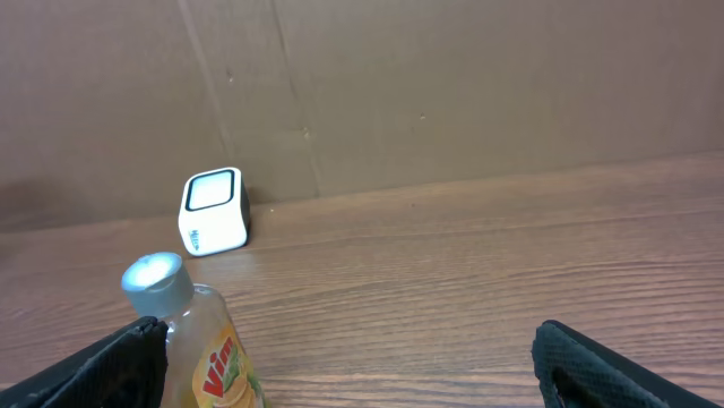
1. Would a 5 centimetres advance of the TCP along its approach vector fall short of the small bottle @ <212, 381>?
Yes
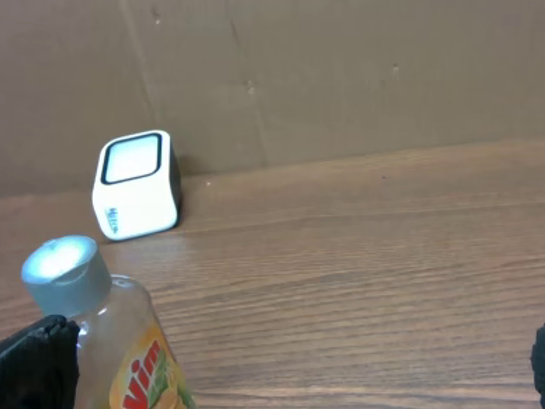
2. Would a 4 centimetres advance of the TCP along its approach vector fall short of the small bottle @ <134, 394>?
Yes
